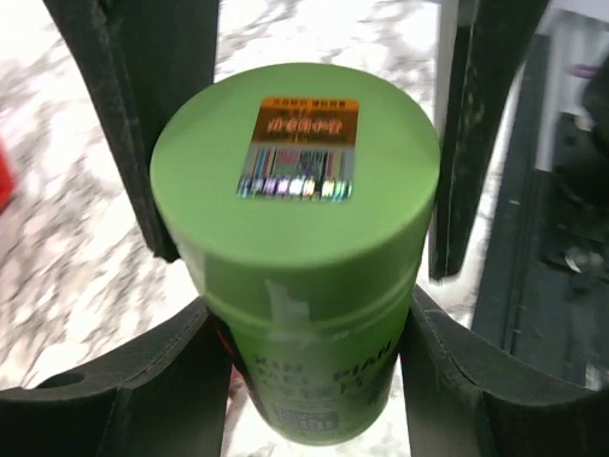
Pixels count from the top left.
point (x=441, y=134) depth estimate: 7.7 cm
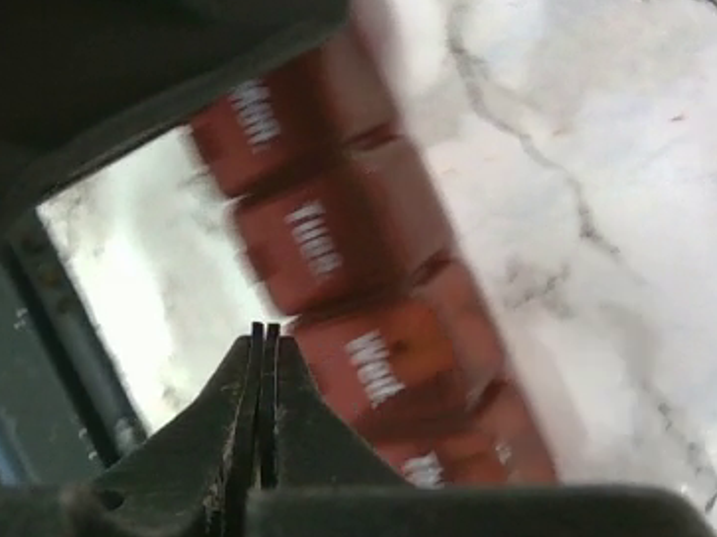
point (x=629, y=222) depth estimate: 14.8 cm
